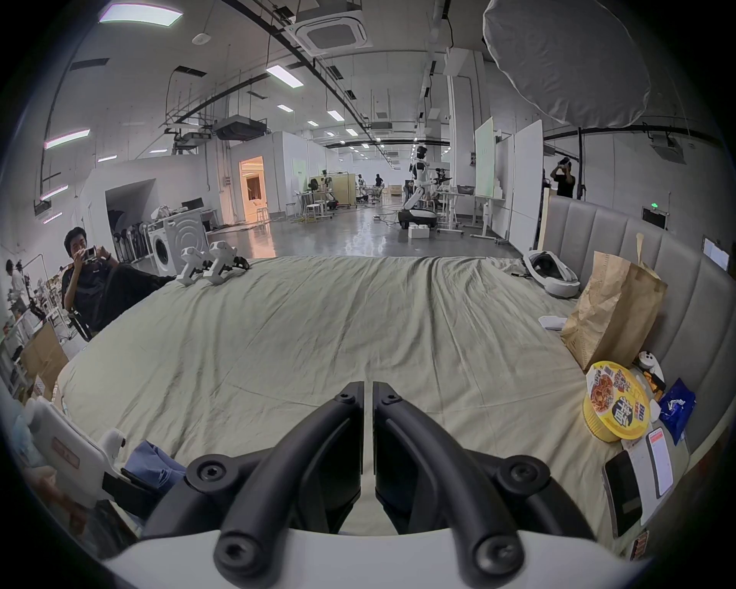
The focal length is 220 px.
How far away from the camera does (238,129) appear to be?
445.3 cm

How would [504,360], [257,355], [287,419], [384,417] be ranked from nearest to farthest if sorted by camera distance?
[384,417] → [287,419] → [504,360] → [257,355]

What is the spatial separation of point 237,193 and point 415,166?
241.74 inches

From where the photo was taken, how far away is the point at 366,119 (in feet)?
18.80

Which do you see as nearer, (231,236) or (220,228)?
(231,236)

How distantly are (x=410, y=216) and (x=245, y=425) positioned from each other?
3.88m

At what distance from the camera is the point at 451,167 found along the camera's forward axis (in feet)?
15.84

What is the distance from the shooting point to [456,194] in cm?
346.3

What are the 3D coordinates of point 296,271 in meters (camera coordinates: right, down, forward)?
(-0.291, -0.096, 0.863)

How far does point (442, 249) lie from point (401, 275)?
2.34 metres

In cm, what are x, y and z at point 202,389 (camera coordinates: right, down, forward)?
(-32.6, 18.6, 32.3)

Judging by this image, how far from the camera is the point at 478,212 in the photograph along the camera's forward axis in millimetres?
4464

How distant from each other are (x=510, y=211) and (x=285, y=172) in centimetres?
629.5

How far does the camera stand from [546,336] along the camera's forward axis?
1.388 feet

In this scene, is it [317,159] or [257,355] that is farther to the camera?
[317,159]

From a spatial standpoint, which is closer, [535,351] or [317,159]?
[535,351]

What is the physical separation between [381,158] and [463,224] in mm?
3723

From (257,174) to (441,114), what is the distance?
629.5cm

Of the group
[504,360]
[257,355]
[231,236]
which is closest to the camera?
[504,360]

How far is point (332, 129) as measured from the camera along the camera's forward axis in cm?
584.8

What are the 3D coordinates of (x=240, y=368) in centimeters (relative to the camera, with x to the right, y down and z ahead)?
(-26.2, 15.2, 38.5)

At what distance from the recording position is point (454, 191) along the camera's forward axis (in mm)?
3573

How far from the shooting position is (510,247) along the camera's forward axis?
9.595 ft
